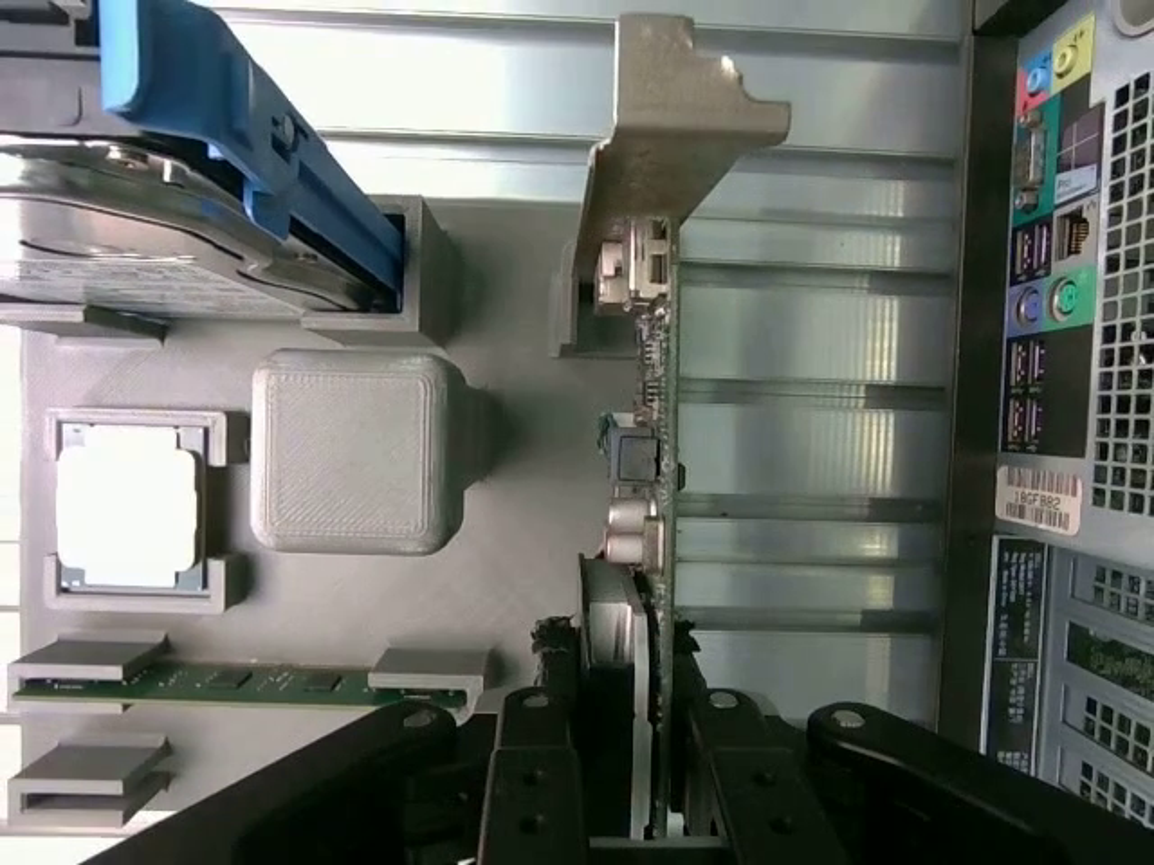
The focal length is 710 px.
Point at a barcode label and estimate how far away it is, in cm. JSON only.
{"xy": [1035, 496], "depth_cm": 21.2}
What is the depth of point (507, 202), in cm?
23.8
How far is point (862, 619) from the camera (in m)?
0.248
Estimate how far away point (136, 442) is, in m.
0.221
